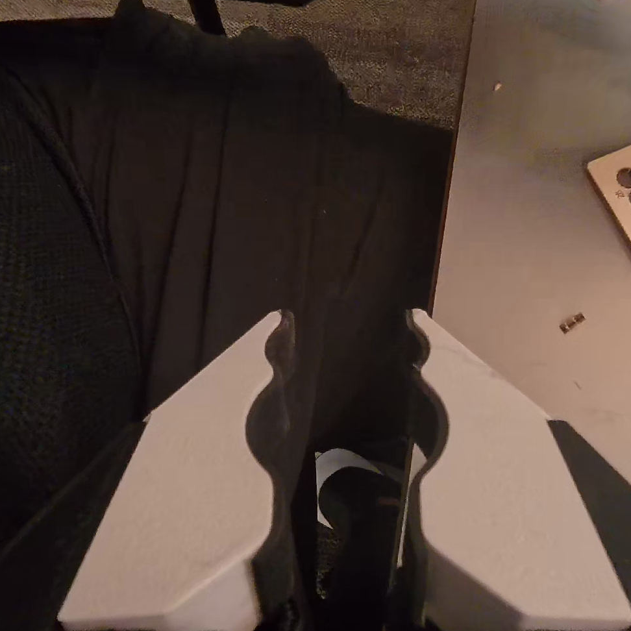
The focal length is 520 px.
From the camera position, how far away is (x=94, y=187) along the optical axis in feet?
0.809

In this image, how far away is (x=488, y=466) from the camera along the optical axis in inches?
3.14

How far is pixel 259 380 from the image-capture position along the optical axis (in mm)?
103

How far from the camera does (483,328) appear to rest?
210mm

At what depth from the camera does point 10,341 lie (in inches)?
7.02
